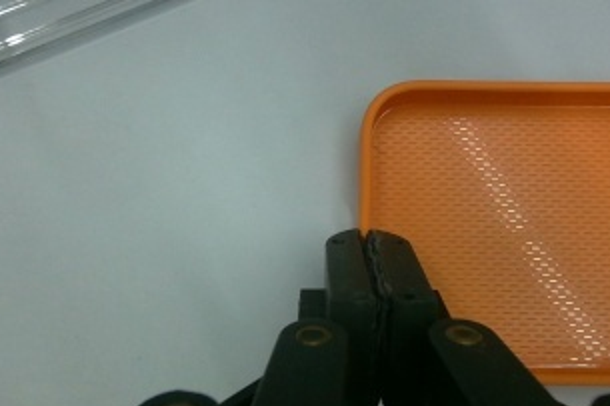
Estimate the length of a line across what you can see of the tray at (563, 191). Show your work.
Physical size ≈ 6.5 cm
Edge pixels: (555, 383), (557, 85)
Size in the image = √((557 − 555)² + (383 − 85)²) = 298 px
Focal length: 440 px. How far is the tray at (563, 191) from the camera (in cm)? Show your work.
Distance from the camera = focal length × physical size / size in the image = 440 × 6.5 / 298 = 9.6 cm
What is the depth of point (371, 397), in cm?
7.3
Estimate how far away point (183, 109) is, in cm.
12.2
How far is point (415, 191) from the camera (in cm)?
10.0
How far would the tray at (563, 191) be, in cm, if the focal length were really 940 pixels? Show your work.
Distance from the camera = focal length × physical size / size in the image = 940 × 6.5 / 298 = 20.5 cm
